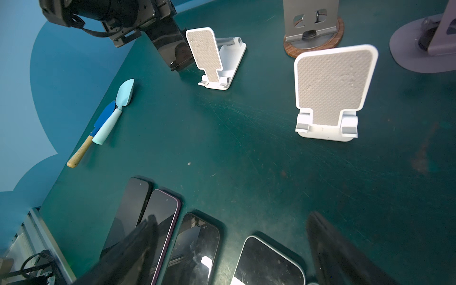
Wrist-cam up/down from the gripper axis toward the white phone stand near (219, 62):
Up.
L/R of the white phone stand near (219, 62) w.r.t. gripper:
Left.
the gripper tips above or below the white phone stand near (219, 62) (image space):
Below.
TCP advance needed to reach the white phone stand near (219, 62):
9.9 inches.
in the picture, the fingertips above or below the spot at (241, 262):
Above.
